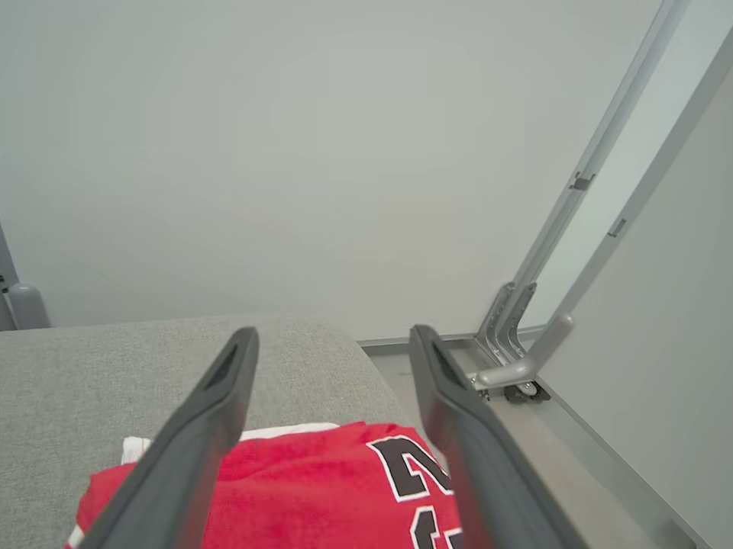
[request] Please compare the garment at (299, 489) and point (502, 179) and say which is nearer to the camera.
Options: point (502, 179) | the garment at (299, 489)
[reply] the garment at (299, 489)
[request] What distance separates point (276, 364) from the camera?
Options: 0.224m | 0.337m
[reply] 0.337m
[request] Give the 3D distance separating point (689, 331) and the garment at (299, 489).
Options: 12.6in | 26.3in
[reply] 26.3in
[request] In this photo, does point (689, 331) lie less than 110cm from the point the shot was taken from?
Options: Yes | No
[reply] Yes
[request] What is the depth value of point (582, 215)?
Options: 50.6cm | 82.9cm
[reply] 82.9cm
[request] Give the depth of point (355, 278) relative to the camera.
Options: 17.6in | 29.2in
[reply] 29.2in
